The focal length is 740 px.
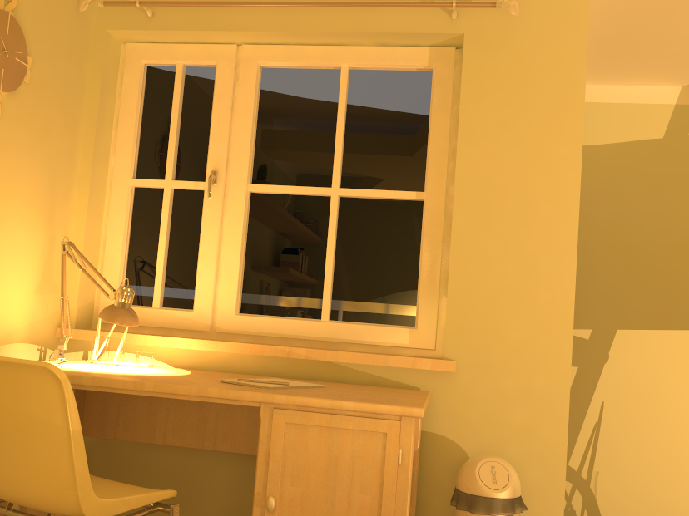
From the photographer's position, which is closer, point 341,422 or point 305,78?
point 341,422

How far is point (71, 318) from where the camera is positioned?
298 cm

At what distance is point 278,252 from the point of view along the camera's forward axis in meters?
3.05

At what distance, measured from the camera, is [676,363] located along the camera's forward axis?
156 inches

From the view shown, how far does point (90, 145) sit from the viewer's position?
305 cm

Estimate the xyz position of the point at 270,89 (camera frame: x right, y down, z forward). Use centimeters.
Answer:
(-31, -72, 313)

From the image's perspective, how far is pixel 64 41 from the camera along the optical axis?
113 inches

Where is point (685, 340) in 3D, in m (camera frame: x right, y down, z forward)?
(1.81, 0.44, 3.97)

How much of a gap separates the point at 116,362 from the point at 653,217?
292cm

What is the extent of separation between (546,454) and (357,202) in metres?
1.21

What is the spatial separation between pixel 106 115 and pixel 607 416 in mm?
2960

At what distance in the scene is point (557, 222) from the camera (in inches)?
109

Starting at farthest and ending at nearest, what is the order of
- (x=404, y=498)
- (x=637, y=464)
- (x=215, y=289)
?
(x=637, y=464)
(x=215, y=289)
(x=404, y=498)

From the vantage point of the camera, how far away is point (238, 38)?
10.2ft

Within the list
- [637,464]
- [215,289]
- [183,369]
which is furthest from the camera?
[637,464]

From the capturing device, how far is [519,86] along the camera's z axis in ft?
9.29

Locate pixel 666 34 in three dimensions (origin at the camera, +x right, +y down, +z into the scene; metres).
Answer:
(1.49, -1.04, 3.47)

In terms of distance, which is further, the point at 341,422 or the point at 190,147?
the point at 190,147

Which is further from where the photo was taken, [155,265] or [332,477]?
[155,265]

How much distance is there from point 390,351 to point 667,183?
2.10m

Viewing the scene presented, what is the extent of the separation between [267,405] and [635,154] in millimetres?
2863

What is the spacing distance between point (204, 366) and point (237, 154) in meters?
0.89

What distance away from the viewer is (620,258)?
406 centimetres
